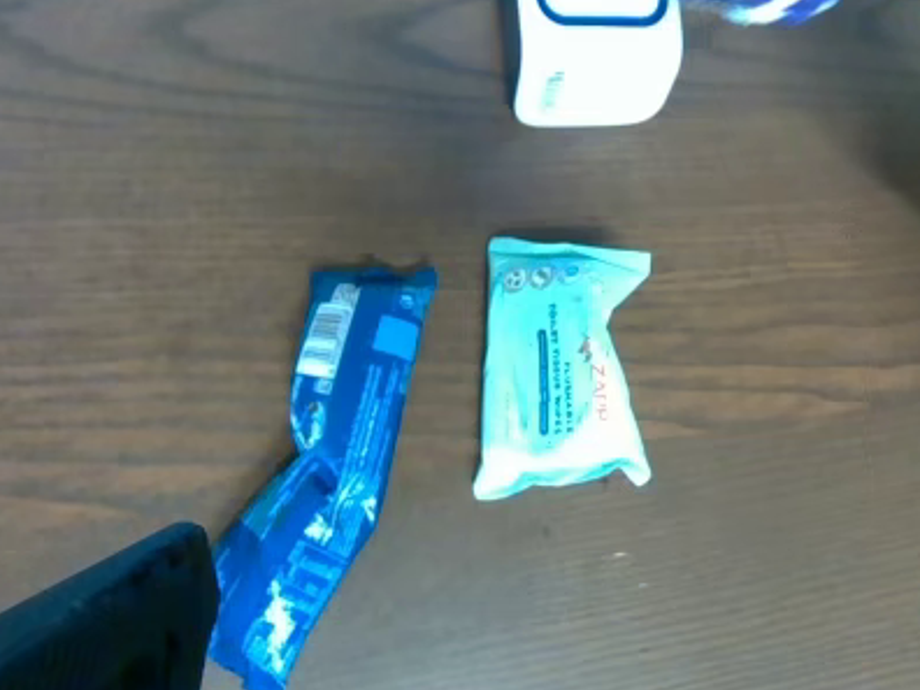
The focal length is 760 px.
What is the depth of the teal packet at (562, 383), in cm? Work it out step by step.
True span: about 11.7 cm
Opposite edges: (562, 245), (562, 484)
Span in the image = 484 - 245 = 239 px
Distance = focal length * true span / span in the image = 760 * 11.7 / 239 = 37.2 cm
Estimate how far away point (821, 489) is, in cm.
40.4
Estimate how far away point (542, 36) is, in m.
0.379
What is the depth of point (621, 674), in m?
0.351
